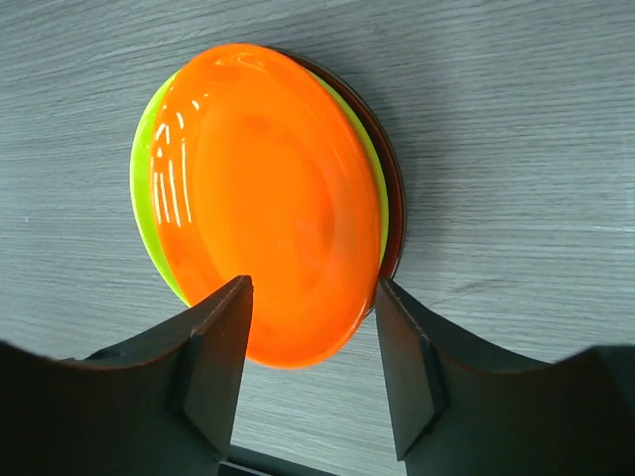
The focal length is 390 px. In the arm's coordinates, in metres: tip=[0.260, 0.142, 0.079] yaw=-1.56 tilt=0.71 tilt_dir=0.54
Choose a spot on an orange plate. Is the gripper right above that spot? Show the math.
Orange plate: pixel (269, 189)
Going straight down, the gripper lands at: (334, 265)
Error right in the image ≈ -0.038 m
Error up in the image ≈ 0.028 m
Image right, in the arm's axes = (cos(yaw), sin(yaw)) = (cos(-1.56), sin(-1.56)) = (0.011, -1.000)
Image up, in the arm's axes = (-sin(yaw), cos(yaw)) = (1.000, 0.011)
Move = error right · image right + error up · image up = -0.038 · (0.011, -1.000) + 0.028 · (1.000, 0.011) = (0.028, 0.038) m
Goal = tip + move = (0.260, 0.142) + (0.028, 0.038) = (0.288, 0.180) m
Distance to move = √(0.028² + 0.038²) = 0.047 m
Lined up (within 0.02 m)? 0.047 ≥ 0.02, so no
